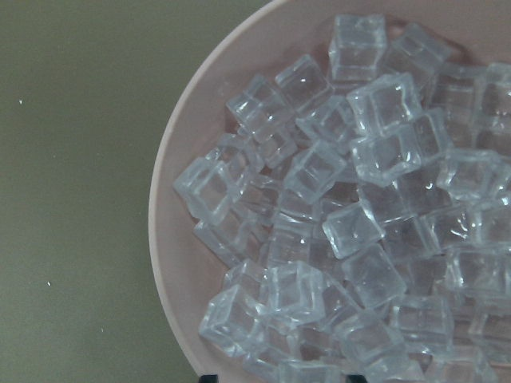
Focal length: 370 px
The distance between the lens and the ice near [350, 229] is 18.3 cm.
The estimated width of the ice near [350, 229] is 2.4 cm.
